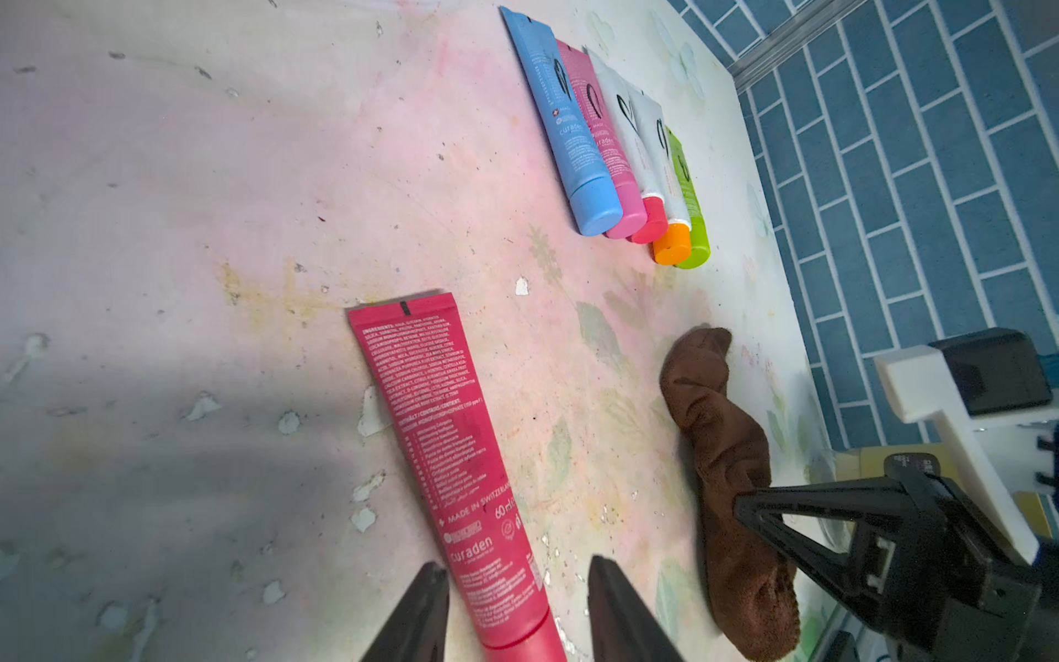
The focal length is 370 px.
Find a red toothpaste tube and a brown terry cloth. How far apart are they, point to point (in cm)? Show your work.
Red toothpaste tube: at (410, 334), depth ≈ 14.8 cm
Brown terry cloth: at (748, 571), depth ≈ 22.6 cm
Gap in the image plane ≈ 22.6 cm
Depth gap = 22.6 - 14.8 = 7.8 cm
Distance = √(gap in the image plane² + depth gap²) = √(22.6² + 7.8²) = 23.9 cm
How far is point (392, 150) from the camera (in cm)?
17.1
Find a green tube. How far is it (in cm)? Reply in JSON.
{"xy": [700, 240], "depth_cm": 30.5}
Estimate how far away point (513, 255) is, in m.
0.205
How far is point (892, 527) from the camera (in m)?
0.187
